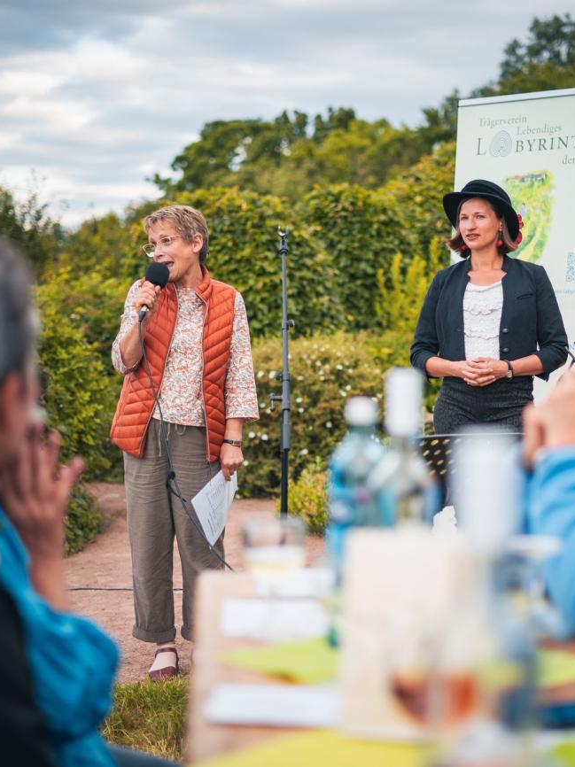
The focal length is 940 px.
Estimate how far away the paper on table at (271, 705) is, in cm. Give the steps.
Endpoints: (204, 702), (341, 708)
Physical size ≈ 19.9 cm
Size in pixels = √((341 − 204)² + (708 − 702)²) = 137 px
Distance = focal length × physical size / size in pixels = 940 × 19.9 / 137 = 136.5 cm
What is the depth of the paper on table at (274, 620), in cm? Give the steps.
Endpoints: (219, 619), (329, 622)
Physical size ≈ 20.2 cm
Size in pixels = √((329 − 219)² + (622 − 619)²) = 110 px
Distance = focal length × physical size / size in pixels = 940 × 20.2 / 110 = 172.6 cm
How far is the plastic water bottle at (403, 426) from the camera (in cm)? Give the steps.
Endpoints: (391, 369), (410, 523)
Physical size ≈ 25.7 cm
Size in pixels = √((410 − 391)² + (523 − 369)²) = 155 px
Distance = focal length × physical size / size in pixels = 940 × 25.7 / 155 = 155.9 cm
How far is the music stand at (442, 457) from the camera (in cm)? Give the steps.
Endpoints: (419, 441), (521, 441)
Physical size ≈ 26.7 cm
Size in pixels = 521 − 419 = 102 px
Distance = focal length × physical size / size in pixels = 940 × 26.7 / 102 = 246.1 cm
